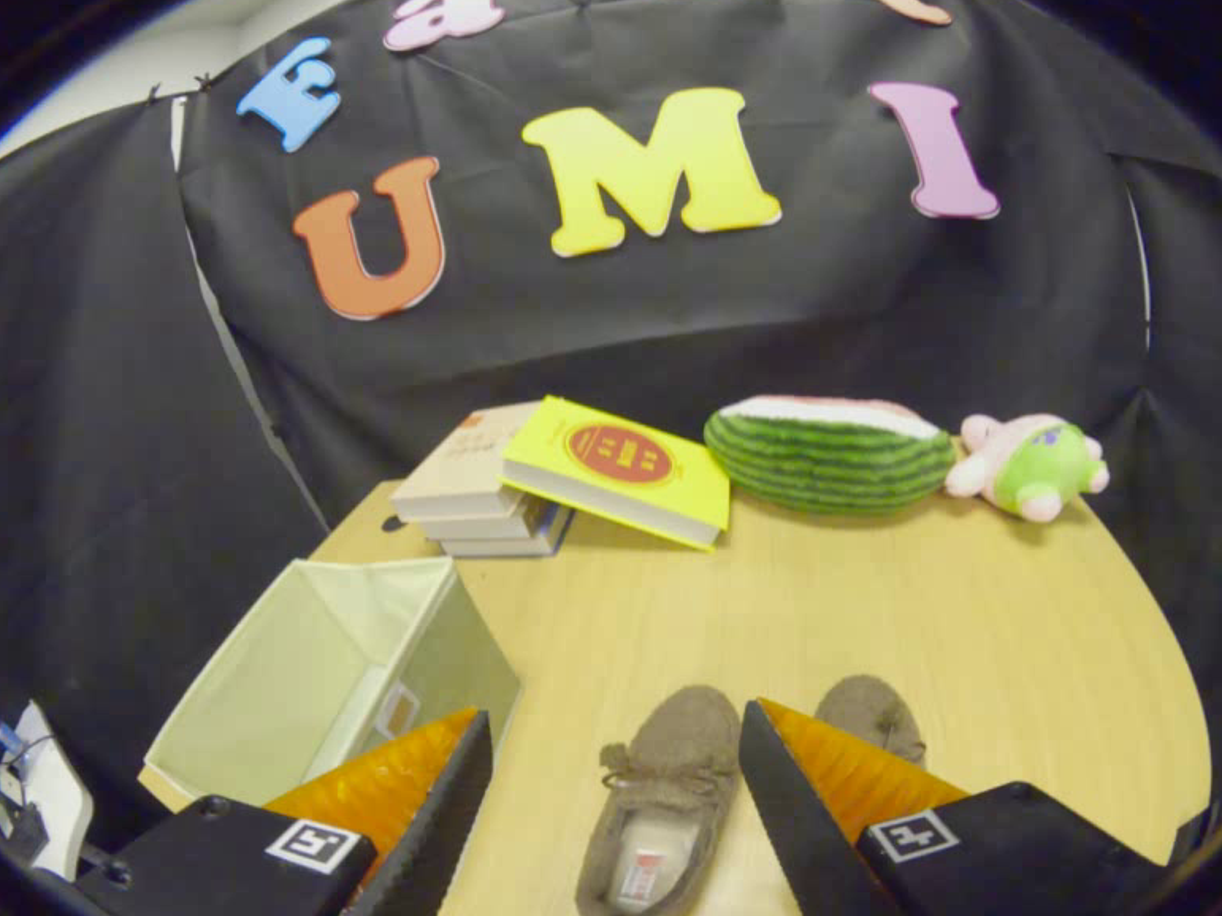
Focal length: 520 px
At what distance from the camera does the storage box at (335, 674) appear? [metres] 0.451 metres.
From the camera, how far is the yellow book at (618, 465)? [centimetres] 60.7 centimetres.
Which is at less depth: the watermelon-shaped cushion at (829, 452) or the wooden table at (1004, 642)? The wooden table.
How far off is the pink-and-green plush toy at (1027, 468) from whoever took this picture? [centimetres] 44.1 centimetres.
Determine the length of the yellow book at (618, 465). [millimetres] 272 millimetres.
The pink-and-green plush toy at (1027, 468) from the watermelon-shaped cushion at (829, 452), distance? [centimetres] 24.5 centimetres.
